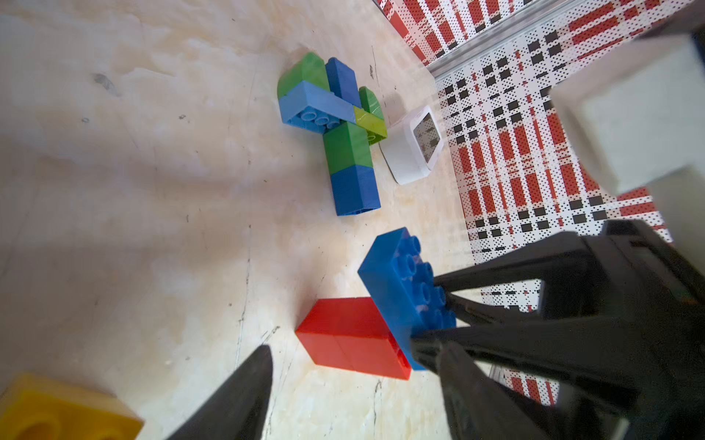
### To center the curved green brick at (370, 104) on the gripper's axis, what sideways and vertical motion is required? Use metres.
0.016 metres right / 0.069 metres up

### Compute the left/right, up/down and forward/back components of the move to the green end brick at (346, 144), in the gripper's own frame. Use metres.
0.008 metres left / 0.042 metres up / 0.168 metres forward

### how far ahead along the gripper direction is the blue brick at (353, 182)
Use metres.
0.151 metres

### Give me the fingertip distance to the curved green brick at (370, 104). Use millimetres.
242 millimetres

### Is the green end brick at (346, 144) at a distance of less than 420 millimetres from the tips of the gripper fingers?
yes

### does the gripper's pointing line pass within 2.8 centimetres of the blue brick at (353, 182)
yes

